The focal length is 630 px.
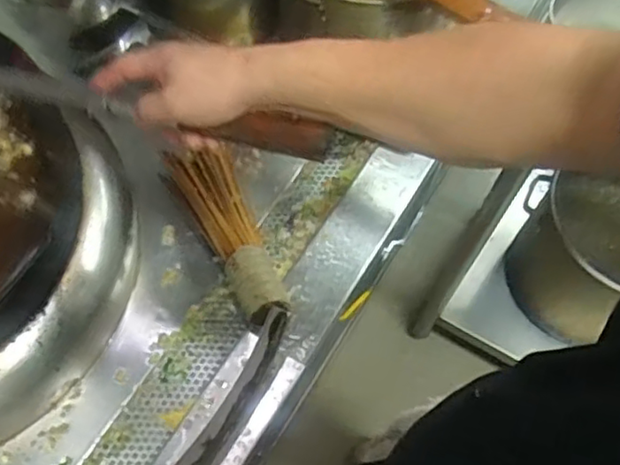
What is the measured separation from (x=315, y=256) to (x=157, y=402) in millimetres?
256

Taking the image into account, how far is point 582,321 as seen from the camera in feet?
4.630

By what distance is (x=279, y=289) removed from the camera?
0.707 m

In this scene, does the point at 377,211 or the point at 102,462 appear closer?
the point at 102,462

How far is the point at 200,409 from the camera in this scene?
0.676 metres

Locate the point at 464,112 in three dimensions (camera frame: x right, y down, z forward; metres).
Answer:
(0.106, -0.082, 0.450)

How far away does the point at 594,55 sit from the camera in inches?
16.36

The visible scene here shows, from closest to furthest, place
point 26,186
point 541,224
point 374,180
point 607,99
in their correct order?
point 607,99
point 26,186
point 374,180
point 541,224

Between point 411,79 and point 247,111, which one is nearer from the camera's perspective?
point 411,79

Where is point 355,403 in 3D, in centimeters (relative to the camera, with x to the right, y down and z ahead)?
(10.6, 41.2, 150.7)

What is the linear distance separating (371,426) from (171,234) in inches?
34.79

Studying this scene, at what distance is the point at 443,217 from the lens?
1.708 metres

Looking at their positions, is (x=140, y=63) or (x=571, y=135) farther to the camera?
(x=140, y=63)

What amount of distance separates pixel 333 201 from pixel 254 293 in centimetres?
20.9

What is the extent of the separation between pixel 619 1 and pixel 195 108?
626mm

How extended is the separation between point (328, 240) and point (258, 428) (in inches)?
9.64

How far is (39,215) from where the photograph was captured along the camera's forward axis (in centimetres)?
65.3

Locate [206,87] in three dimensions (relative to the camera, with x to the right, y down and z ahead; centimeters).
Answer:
(-8.0, -11.1, 48.4)

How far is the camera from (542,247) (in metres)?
1.438

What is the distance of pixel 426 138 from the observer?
1.542ft

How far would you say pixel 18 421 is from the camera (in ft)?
2.231

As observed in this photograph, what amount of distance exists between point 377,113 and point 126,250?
0.446 m

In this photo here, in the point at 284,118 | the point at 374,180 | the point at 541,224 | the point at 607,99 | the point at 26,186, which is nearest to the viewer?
the point at 607,99
